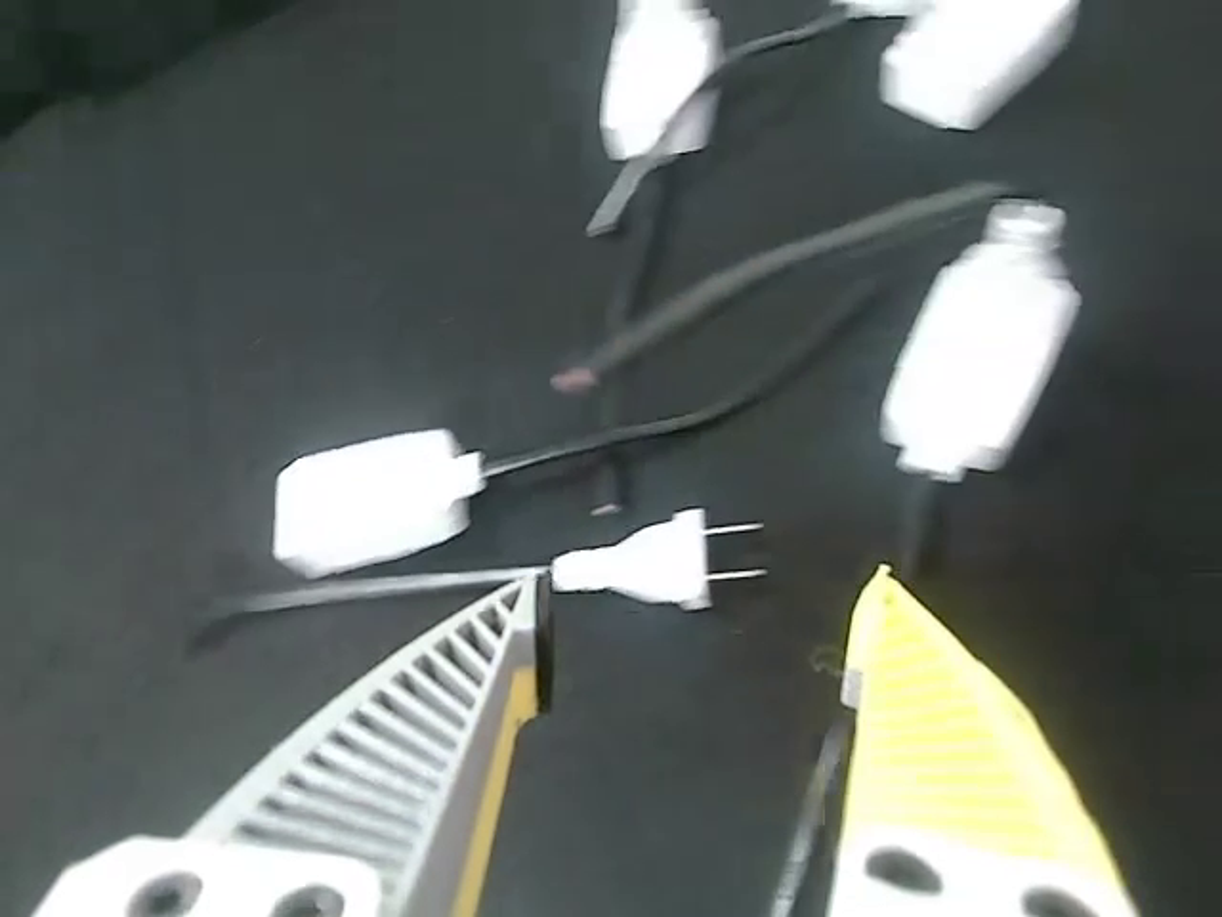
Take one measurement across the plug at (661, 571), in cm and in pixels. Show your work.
Real size ≈ 2.0 cm
Edge pixels: (646, 528), (673, 602)
Apparent size = √((673 - 646)² + (602 - 528)²) = 79 px
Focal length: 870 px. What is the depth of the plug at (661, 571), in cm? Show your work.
Distance = focal length · real size / apparent size = 870 · 2.0 / 79 = 22.0 cm
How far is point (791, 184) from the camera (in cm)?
28.1
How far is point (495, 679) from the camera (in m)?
0.104
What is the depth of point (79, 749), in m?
0.252
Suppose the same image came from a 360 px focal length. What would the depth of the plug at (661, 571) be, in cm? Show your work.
Distance = focal length · real size / apparent size = 360 · 2.0 / 79 = 9.1 cm
